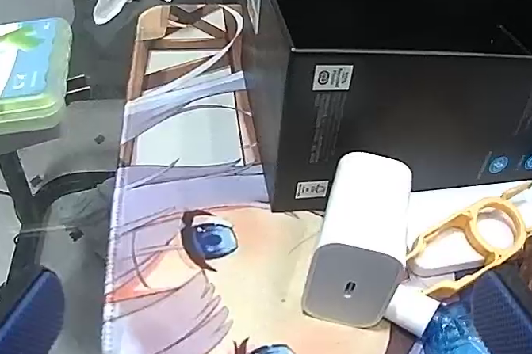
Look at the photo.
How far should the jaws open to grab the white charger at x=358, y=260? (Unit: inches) Around 1.0 inches, I'd say.
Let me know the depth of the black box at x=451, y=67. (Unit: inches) It's about 6.4 inches away.
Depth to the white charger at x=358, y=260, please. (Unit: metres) Close to 0.134 metres.
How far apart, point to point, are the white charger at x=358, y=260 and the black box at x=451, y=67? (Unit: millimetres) Straight line: 76 millimetres.
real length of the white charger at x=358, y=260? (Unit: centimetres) Estimated 5.8 centimetres.
